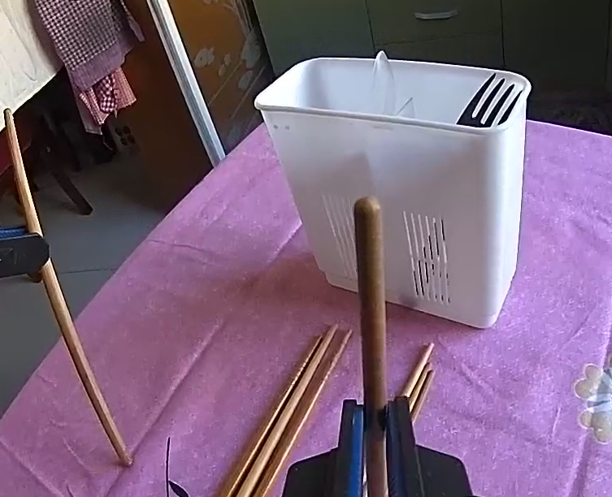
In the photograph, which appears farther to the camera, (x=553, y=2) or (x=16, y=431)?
(x=553, y=2)

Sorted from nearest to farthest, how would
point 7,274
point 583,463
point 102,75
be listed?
point 7,274
point 583,463
point 102,75

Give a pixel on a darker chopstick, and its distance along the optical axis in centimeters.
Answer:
[371,296], 10.6 centimeters

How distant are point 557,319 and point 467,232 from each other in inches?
4.29

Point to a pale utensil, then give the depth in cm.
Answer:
(388, 83), 28.2 cm

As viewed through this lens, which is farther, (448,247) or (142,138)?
(142,138)

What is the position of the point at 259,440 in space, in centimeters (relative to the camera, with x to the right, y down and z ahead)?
(-3.1, 11.8, 29.4)

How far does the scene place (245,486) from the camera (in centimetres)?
27.2

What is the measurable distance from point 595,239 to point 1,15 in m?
1.34

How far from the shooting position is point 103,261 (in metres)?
1.72

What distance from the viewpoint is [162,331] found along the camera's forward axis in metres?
0.39

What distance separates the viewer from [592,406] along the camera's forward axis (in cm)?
25.0

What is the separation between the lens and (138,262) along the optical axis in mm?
461

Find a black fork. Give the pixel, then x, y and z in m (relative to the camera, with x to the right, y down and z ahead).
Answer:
[489, 98], at (0.094, -0.081, 0.242)

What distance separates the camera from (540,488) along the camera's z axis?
0.744ft

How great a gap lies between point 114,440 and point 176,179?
142.8cm

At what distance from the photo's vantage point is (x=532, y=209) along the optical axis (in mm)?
378

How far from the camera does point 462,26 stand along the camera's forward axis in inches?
62.53

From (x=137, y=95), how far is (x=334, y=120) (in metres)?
1.35

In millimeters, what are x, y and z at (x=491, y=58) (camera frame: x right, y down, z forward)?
(654, -709, 1652)
